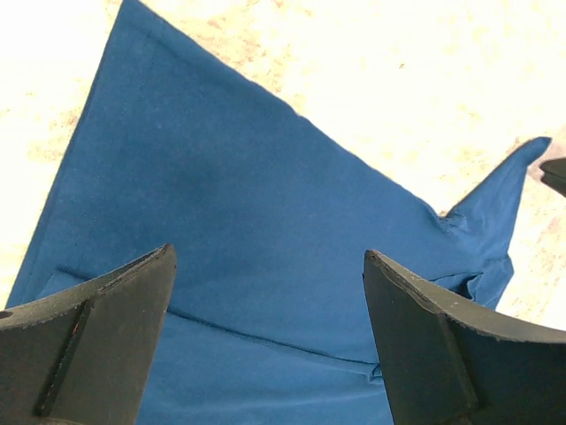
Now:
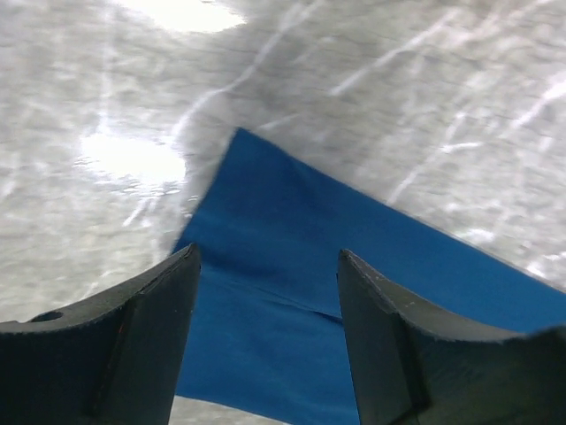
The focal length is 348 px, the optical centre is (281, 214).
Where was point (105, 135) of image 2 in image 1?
out of view
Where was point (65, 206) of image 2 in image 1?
out of view
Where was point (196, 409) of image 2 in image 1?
hidden
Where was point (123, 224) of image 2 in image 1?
out of view
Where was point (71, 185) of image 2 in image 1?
out of view
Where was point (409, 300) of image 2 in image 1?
on the gripper
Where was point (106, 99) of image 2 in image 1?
out of view
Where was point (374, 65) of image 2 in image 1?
out of view
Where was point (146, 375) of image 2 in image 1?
on the gripper
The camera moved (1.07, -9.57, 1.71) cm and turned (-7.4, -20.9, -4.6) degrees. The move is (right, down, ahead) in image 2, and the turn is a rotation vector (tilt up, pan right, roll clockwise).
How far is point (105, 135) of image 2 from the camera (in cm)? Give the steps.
Match in image 1: out of view, so can't triangulate
Estimated depth ≈ 19.4 cm
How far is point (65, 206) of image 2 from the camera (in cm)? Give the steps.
Match in image 1: out of view, so can't triangulate
Estimated depth ≈ 20.7 cm
